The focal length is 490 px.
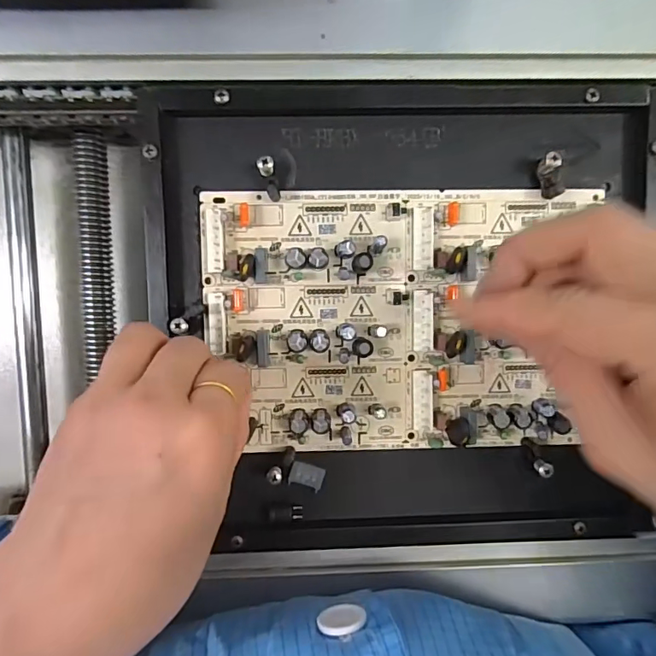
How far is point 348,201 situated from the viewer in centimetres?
25.0

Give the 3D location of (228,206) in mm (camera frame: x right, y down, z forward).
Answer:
(-51, -62, 248)

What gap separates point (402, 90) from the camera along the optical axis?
24.3cm

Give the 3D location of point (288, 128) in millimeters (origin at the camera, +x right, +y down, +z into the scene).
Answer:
(-20, -100, 244)

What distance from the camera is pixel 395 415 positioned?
26.1cm

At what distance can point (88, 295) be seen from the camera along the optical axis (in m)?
0.32

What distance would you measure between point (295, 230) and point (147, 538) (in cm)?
15.7

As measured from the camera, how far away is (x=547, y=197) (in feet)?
0.82

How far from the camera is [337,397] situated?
0.26m

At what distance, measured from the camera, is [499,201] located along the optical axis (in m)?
0.25

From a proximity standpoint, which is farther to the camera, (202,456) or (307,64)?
(307,64)

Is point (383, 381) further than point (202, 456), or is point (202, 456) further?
point (383, 381)

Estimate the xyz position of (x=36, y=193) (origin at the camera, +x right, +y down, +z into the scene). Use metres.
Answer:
(-0.199, -0.092, 0.332)

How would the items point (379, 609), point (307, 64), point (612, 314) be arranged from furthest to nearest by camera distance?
point (307, 64), point (379, 609), point (612, 314)

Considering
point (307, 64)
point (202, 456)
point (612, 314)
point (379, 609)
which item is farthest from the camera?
point (307, 64)

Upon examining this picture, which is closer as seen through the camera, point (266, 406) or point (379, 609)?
point (379, 609)

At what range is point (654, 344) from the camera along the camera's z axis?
13.3 cm

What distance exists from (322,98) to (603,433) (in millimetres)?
193

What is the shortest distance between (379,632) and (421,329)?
0.453 ft

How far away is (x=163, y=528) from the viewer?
0.16 metres

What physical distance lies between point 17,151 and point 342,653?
0.33 m

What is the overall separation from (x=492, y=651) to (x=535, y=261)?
0.15 m

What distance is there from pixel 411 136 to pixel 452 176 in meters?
0.03
